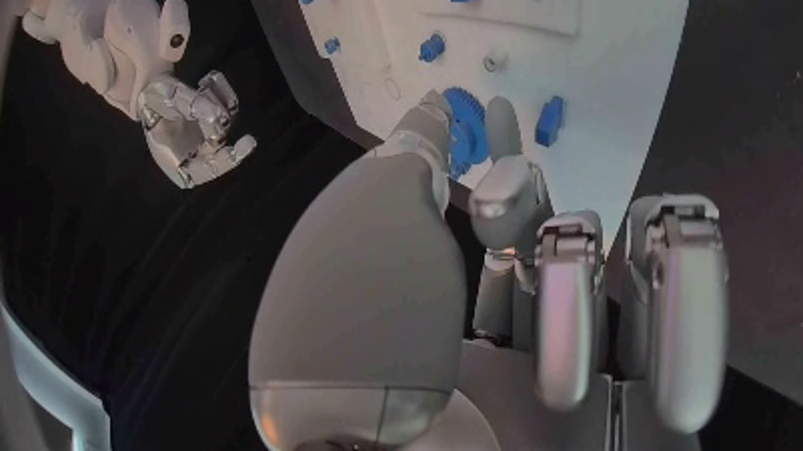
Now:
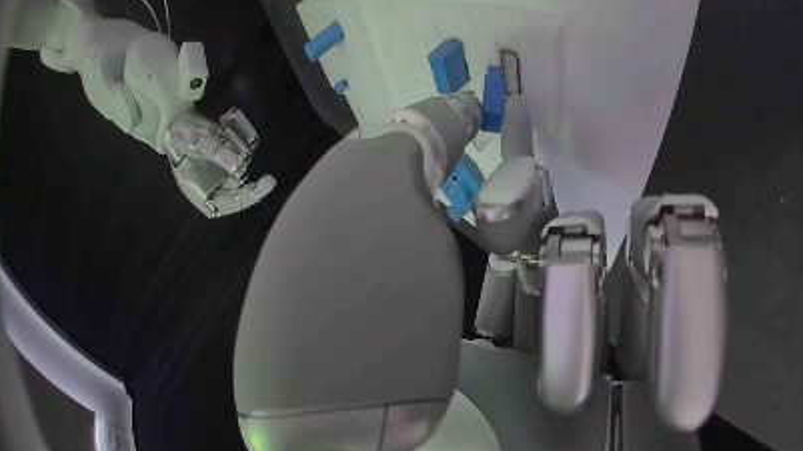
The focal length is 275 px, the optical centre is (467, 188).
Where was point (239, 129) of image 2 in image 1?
[219, 92]
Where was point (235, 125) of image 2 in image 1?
[215, 87]
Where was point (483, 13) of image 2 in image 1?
out of view
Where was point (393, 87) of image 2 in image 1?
[389, 36]
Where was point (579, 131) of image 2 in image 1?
[601, 29]
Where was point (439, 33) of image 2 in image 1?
out of view
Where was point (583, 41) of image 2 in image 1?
out of view
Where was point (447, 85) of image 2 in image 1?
out of view
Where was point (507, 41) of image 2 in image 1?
out of view
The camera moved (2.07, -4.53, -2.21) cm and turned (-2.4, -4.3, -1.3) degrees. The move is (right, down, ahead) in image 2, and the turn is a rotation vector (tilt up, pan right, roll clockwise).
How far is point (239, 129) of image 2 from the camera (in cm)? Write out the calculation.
In image 1: (219, 92)
Lens distortion: too large to triangulate
Depth by eye: about 27.0 cm
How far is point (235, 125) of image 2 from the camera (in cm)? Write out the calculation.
In image 1: (215, 87)
Lens distortion: too large to triangulate
Depth by eye: about 26.6 cm
